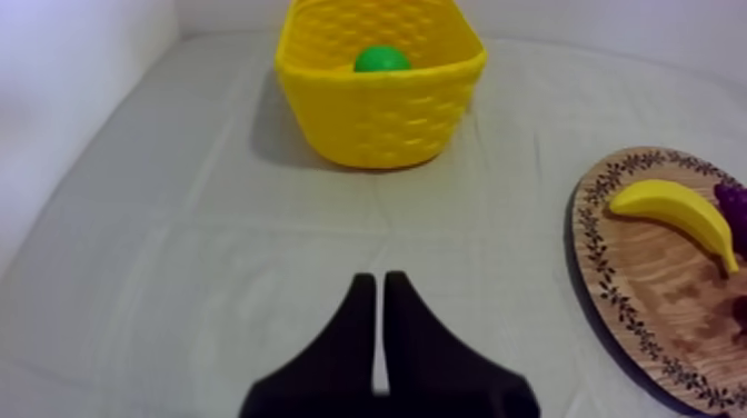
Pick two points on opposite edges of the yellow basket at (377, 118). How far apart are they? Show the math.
Physical size ≈ 17.3 cm
Edges: (281, 83), (474, 83)
Size in pixels = 474 - 281 = 193 px
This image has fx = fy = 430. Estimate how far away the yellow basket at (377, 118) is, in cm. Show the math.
Distance = focal length · physical size / size in pixels = 430 · 17.3 / 193 = 38.5 cm
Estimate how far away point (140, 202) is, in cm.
41.2
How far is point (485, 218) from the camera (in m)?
0.394
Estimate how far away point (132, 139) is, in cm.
48.8
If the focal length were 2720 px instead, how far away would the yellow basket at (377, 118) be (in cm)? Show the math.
Distance = focal length · physical size / size in pixels = 2720 · 17.3 / 193 = 243.8 cm
